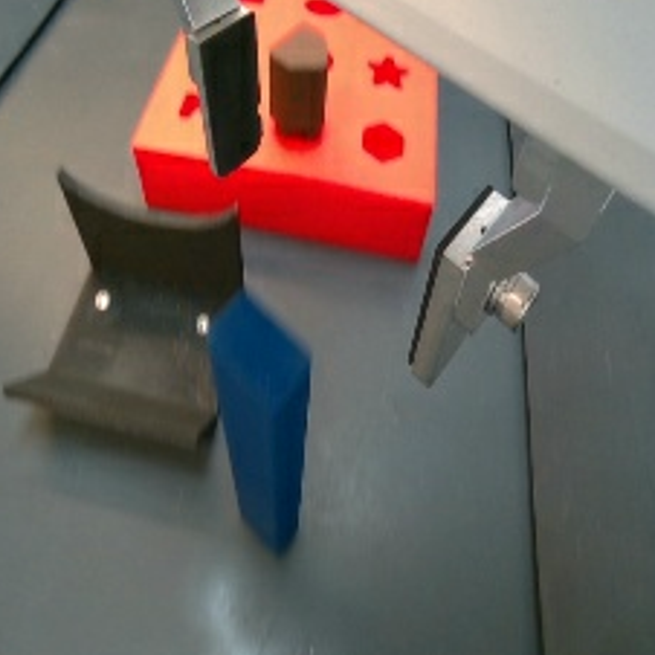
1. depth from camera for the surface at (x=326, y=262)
364 mm
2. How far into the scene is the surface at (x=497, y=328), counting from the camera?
351 mm
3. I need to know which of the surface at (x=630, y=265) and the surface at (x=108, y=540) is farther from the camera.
the surface at (x=630, y=265)
